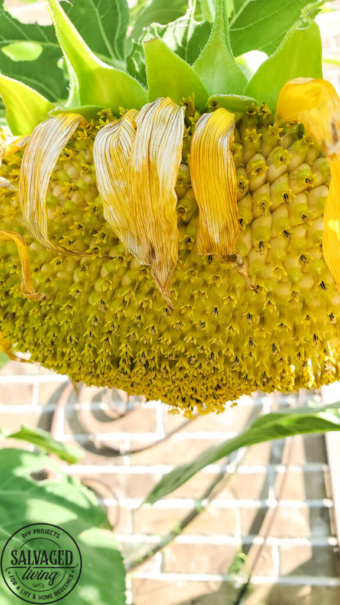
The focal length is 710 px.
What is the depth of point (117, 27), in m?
0.60
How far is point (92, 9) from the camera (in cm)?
59.4
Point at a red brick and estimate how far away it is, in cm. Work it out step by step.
Location: (113, 426)
Edge pixels: (66, 420), (154, 422)
Apparent size = √((154 - 66)² + (422 - 420)²) = 88 px
Actual size ≈ 19.5 cm
Depth = focal length × actual size / apparent size = 710 × 19.5 / 88 = 157.3 cm
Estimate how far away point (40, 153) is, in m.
0.45
